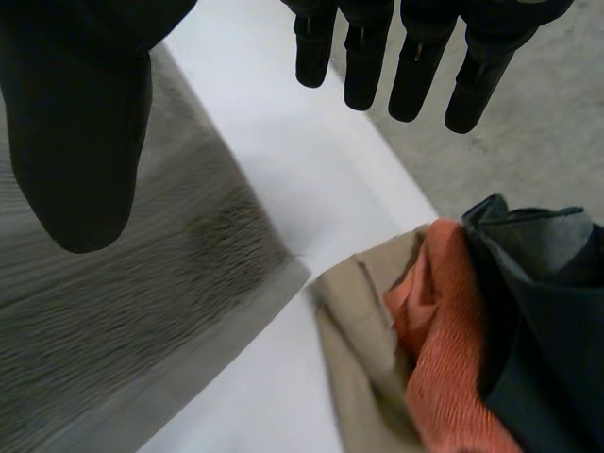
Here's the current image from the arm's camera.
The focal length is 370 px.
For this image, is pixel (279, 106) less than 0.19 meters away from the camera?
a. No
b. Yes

a

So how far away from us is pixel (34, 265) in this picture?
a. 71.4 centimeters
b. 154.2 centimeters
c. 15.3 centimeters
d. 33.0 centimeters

c

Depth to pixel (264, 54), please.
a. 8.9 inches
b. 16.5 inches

b

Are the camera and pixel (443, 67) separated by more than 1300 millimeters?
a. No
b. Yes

a

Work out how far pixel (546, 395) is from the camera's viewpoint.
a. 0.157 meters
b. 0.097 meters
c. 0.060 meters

a

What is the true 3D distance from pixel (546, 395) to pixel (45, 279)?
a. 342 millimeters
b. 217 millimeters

b

